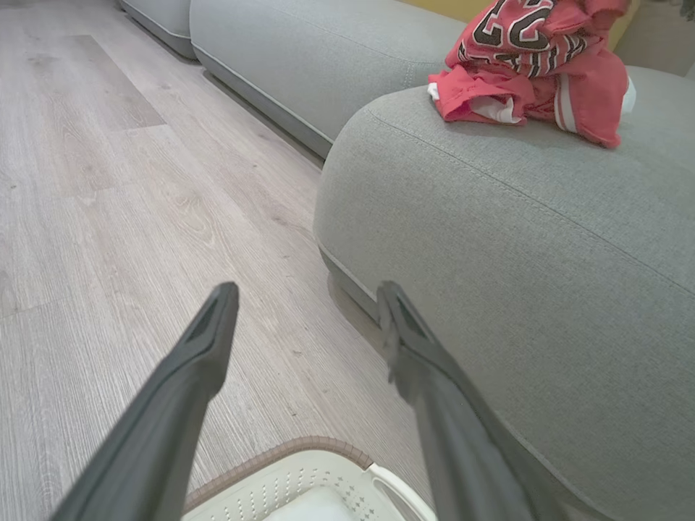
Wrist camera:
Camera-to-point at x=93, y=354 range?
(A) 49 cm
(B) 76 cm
A

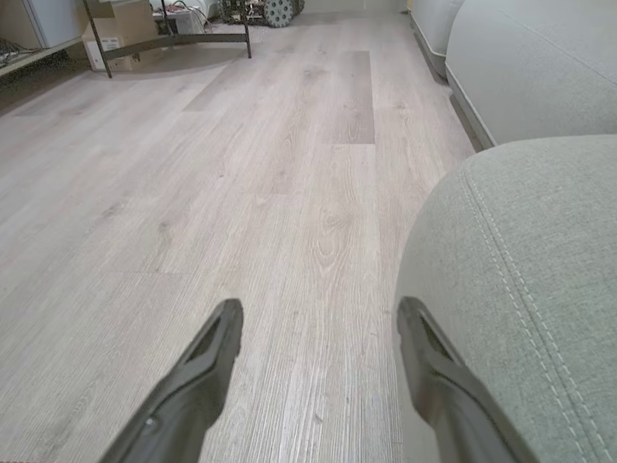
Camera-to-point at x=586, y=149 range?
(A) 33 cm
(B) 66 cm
A

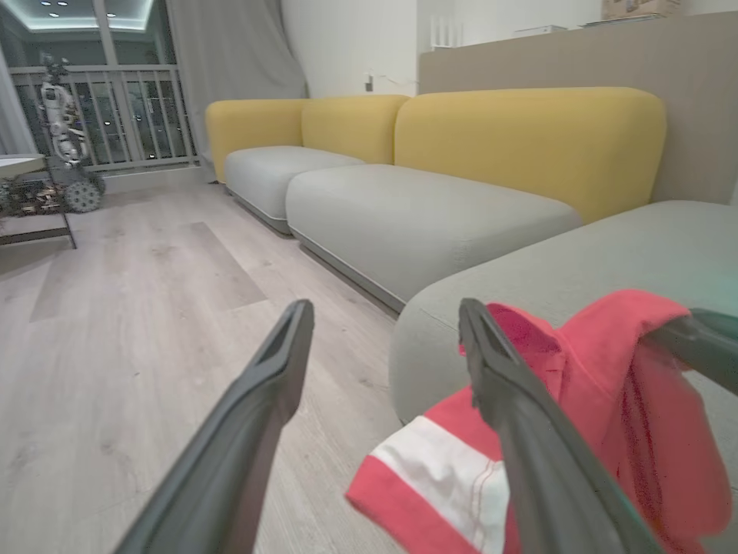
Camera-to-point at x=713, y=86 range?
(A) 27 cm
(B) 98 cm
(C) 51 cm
B

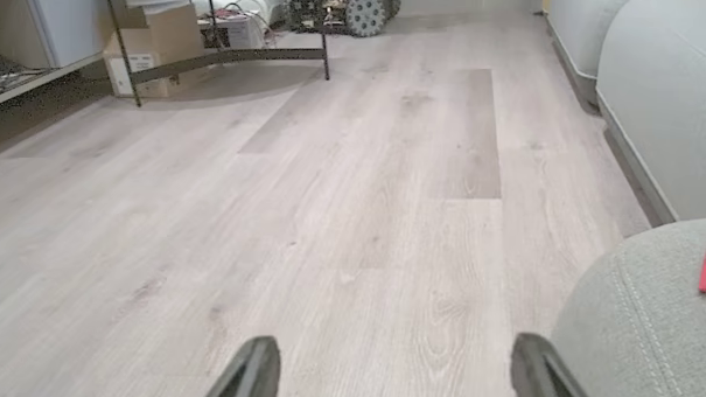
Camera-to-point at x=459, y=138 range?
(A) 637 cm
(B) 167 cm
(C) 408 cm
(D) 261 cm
B

